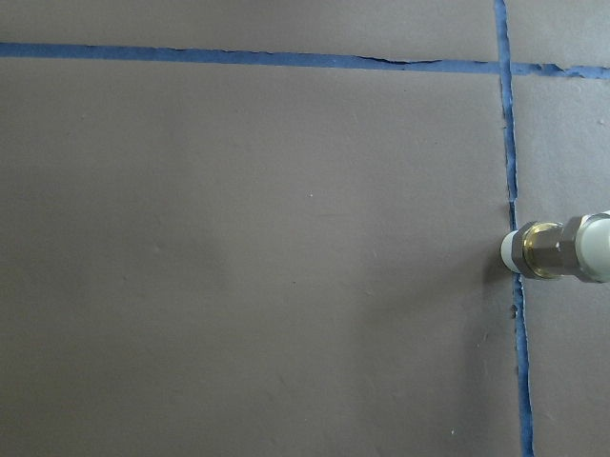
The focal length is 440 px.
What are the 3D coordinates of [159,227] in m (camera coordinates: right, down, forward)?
(-0.098, -0.003, 0.300)

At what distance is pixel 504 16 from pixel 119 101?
0.983 feet

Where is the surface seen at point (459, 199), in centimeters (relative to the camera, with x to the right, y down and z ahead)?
(11.5, -2.4, 33.1)

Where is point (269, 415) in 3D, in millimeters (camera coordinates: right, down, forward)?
(-24, 124, 298)

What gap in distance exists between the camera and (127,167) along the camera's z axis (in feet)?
0.985

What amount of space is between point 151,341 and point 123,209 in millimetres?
89

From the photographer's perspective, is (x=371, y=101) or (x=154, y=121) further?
(x=371, y=101)

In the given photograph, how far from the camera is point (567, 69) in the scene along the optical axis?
1.159 feet

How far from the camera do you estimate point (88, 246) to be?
0.292 meters

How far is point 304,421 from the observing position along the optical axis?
0.301 meters

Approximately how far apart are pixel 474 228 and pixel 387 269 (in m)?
0.074

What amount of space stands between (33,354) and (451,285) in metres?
0.286

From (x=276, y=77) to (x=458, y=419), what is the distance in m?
0.278

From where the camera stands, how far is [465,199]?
13.06 inches

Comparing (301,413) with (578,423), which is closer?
(301,413)

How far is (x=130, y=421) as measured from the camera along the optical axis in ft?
0.939

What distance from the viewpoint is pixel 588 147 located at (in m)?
0.350

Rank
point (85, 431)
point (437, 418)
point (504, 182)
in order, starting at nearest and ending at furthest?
point (85, 431) → point (437, 418) → point (504, 182)

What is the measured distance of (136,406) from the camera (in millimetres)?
288

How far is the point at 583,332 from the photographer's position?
1.100ft

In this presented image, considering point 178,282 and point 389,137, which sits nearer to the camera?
point 178,282

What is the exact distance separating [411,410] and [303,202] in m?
0.165

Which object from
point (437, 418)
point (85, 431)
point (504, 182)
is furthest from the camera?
point (504, 182)
